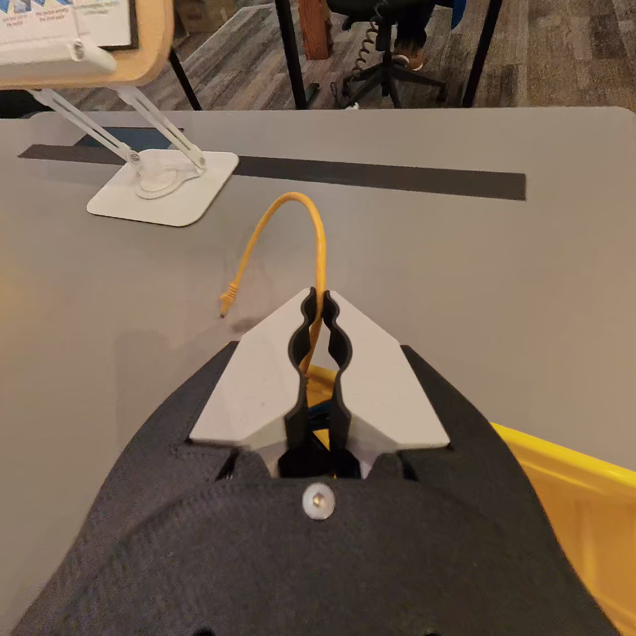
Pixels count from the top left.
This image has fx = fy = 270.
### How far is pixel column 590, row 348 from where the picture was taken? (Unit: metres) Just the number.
0.219

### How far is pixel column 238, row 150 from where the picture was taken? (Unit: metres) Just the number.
0.451

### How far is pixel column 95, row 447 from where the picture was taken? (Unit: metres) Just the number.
0.248

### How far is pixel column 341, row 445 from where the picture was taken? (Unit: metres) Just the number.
0.076

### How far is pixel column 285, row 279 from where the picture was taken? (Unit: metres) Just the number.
0.306

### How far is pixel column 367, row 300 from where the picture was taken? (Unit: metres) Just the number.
0.275

